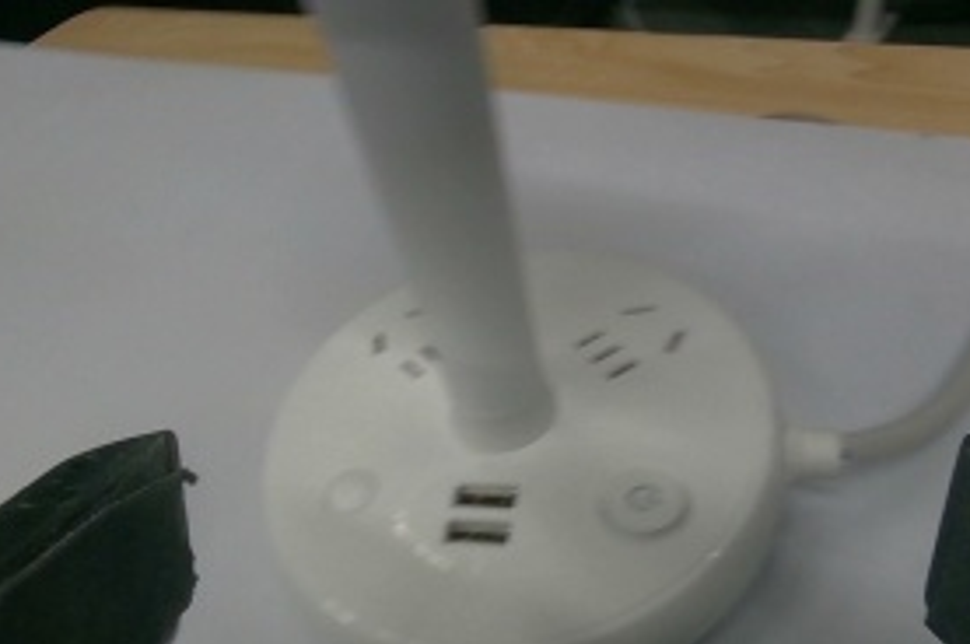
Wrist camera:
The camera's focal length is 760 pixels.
(1) For my lab report, what is the width of the round button at (x=646, y=498)? Use millimetres.
Solution: 16 millimetres.
(2) Estimate the distance from the camera to the round button at (x=646, y=498). Use millimetres.
Solution: 148 millimetres.
